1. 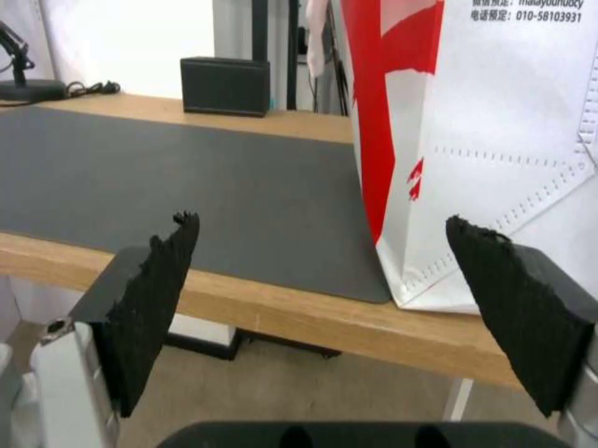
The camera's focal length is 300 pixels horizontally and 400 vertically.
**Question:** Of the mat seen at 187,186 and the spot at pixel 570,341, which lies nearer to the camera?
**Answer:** spot at pixel 570,341

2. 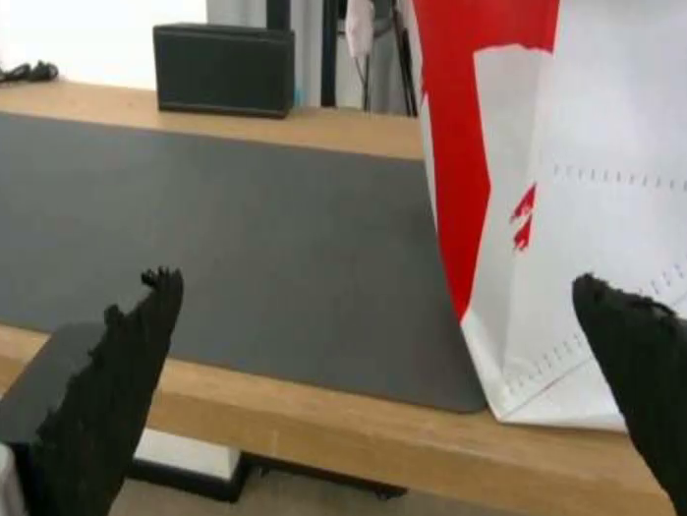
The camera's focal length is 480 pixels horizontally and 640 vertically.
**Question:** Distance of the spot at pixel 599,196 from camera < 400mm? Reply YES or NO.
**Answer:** YES.

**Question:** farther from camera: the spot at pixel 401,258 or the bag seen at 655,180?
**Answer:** spot at pixel 401,258

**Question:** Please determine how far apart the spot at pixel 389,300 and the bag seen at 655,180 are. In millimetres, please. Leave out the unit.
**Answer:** 174

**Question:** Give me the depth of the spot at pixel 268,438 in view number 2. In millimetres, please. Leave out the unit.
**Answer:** 252

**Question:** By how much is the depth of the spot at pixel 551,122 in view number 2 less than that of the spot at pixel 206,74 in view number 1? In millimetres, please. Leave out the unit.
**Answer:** 534

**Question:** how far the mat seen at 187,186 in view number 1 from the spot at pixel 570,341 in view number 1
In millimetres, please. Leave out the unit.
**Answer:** 418

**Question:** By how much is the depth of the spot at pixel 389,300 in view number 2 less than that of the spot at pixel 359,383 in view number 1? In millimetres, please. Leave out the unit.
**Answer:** 889

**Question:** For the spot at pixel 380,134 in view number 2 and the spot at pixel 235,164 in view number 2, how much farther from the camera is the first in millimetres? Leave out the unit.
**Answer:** 169

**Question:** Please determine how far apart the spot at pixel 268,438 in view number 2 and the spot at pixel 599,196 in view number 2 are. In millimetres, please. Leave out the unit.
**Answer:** 182

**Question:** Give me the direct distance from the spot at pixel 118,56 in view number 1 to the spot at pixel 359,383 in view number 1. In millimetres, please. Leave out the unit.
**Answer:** 1222

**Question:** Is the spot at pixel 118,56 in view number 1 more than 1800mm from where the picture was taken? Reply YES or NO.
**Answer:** NO.

